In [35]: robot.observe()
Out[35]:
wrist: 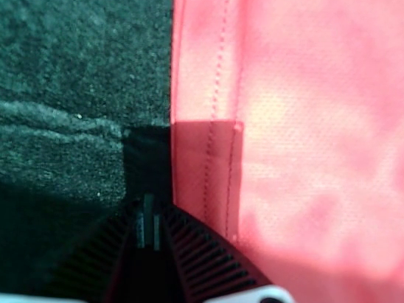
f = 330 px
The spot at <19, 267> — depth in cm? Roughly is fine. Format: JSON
{"answer_cm": 13}
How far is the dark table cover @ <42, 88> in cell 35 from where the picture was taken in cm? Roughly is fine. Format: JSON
{"answer_cm": 11}
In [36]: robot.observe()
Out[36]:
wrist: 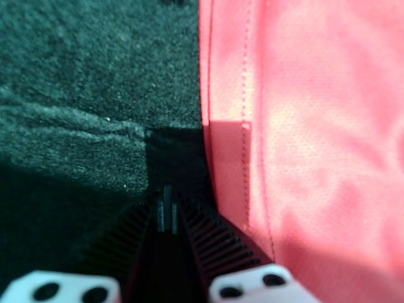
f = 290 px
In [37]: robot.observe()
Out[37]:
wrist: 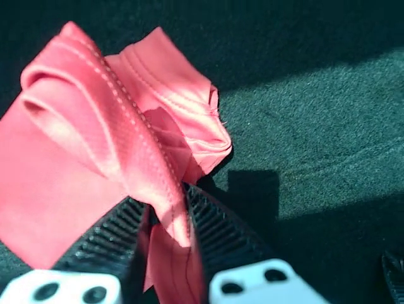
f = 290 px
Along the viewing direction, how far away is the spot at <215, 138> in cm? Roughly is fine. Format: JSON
{"answer_cm": 17}
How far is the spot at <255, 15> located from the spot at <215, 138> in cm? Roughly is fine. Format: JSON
{"answer_cm": 8}
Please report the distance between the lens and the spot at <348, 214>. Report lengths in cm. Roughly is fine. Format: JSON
{"answer_cm": 20}
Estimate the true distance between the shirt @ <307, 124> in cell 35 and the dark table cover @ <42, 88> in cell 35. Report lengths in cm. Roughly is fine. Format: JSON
{"answer_cm": 9}
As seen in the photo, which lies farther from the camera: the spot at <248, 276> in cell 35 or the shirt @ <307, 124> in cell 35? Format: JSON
{"answer": "shirt @ <307, 124> in cell 35"}
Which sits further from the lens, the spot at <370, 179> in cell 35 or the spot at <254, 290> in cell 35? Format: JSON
{"answer": "spot at <370, 179> in cell 35"}
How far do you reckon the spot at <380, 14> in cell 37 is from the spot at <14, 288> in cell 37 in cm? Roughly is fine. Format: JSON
{"answer_cm": 22}
